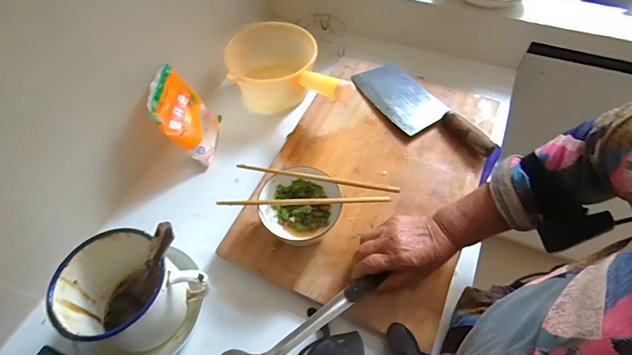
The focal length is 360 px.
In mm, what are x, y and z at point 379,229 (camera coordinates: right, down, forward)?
(84, 68, 472)

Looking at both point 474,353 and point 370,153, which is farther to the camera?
point 370,153

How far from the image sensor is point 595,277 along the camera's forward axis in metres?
0.234

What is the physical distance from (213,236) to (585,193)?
0.494 metres

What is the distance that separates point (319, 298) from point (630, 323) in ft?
1.141

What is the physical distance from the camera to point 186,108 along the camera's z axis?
62.1 cm

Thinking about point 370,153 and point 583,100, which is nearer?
point 370,153

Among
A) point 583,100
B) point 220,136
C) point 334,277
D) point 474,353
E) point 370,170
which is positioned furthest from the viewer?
point 583,100

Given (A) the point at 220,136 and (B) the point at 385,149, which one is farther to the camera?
(A) the point at 220,136

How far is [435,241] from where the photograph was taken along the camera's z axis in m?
0.451

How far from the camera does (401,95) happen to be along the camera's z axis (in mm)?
667

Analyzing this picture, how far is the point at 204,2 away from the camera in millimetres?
832

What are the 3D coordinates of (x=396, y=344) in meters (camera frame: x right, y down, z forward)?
(0.098, 0.203, 0.435)

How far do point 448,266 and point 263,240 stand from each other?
0.263 metres

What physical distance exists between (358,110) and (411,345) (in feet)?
1.325

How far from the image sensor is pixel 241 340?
481 millimetres

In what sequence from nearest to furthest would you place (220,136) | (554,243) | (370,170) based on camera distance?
(554,243) → (370,170) → (220,136)

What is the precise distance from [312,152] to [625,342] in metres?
0.481

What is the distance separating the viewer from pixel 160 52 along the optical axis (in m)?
0.909

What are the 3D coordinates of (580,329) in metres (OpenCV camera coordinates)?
(0.156, 0.090, 0.211)

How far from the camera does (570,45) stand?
2.210 ft

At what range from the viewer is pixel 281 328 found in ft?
1.596

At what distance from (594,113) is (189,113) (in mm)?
830
